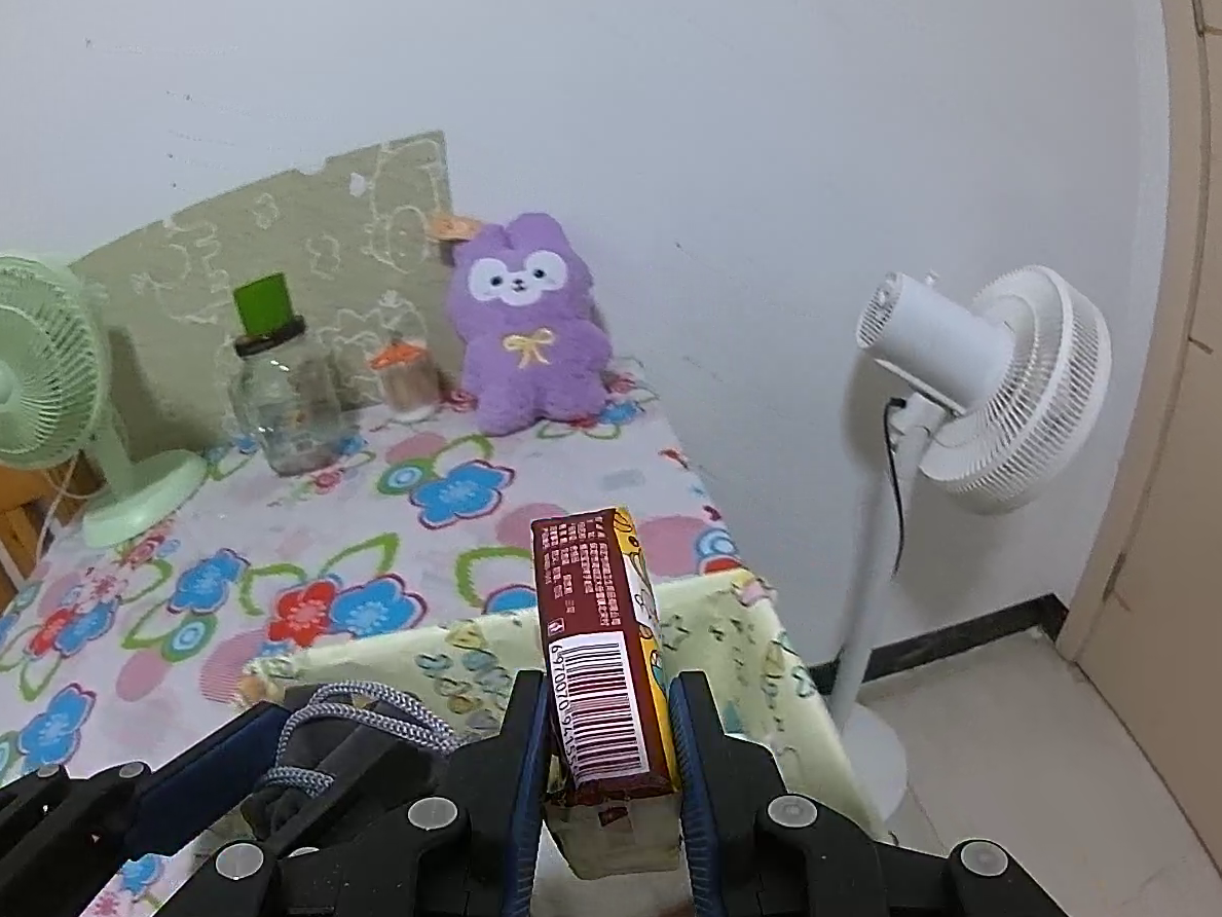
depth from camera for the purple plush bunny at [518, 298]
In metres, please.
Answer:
0.528 m.
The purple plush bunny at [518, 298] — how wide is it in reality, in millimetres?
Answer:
123 mm.
